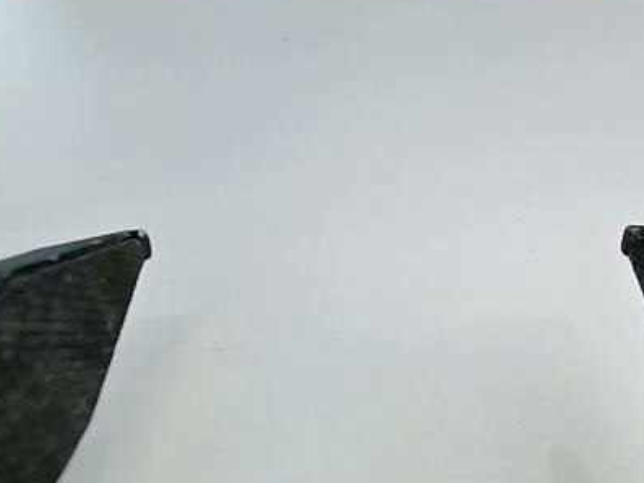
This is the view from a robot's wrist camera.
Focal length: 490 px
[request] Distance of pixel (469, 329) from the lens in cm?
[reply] 13 centimetres
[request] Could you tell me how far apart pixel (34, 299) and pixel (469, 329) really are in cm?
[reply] 10 centimetres
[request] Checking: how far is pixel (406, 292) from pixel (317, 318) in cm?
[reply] 3 centimetres
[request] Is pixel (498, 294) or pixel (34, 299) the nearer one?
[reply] pixel (34, 299)
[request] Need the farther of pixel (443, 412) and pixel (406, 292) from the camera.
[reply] pixel (406, 292)
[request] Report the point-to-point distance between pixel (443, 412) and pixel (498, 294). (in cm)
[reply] 4 centimetres
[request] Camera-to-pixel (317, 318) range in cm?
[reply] 13 centimetres
